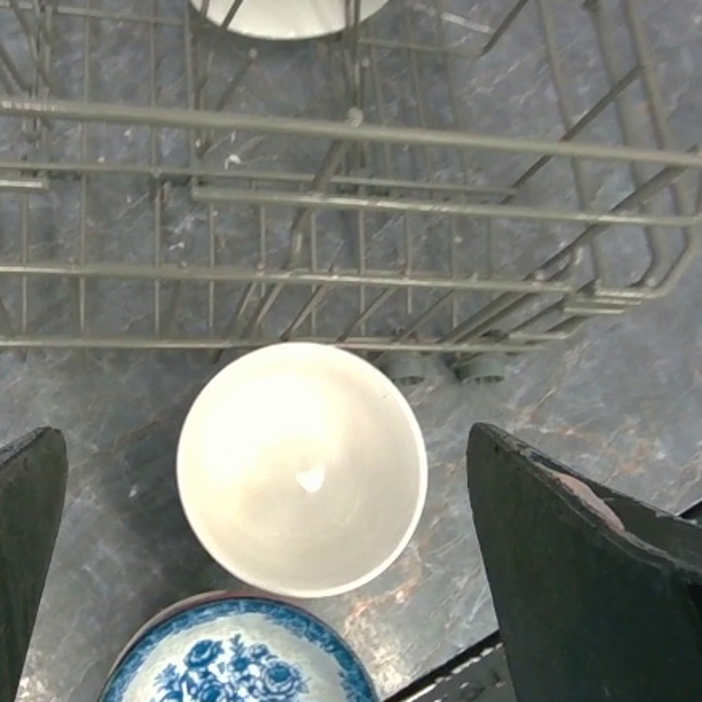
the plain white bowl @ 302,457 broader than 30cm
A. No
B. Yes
A.
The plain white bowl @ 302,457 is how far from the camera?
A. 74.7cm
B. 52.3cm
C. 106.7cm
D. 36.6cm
D.
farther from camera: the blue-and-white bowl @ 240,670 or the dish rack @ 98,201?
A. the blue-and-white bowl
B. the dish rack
B.
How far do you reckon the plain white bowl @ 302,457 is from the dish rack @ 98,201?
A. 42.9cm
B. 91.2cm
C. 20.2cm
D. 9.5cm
C.
